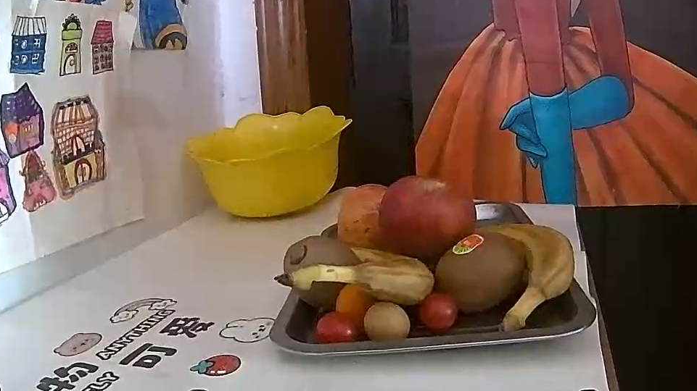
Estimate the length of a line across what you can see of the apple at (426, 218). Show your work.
True span ≈ 7.0 cm
Edges: (379, 207), (473, 230)
Apparent span = sqrt((473 - 379)^2 + (230 - 207)^2) = 97 px
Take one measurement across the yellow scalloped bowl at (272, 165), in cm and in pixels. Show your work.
True span ≈ 16.9 cm
Edges: (202, 172), (337, 157)
Apparent span = sqrt((337 - 202)^2 + (172 - 157)^2) = 136 px
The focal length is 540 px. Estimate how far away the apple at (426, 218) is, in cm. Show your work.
Depth = focal length * true span / apparent span = 540 * 7.0 / 97 = 39.0 cm
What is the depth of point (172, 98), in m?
0.660
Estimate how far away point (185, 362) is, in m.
0.326
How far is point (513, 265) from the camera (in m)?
0.353
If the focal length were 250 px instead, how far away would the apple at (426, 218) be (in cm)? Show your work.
Depth = focal length * true span / apparent span = 250 * 7.0 / 97 = 18.0 cm
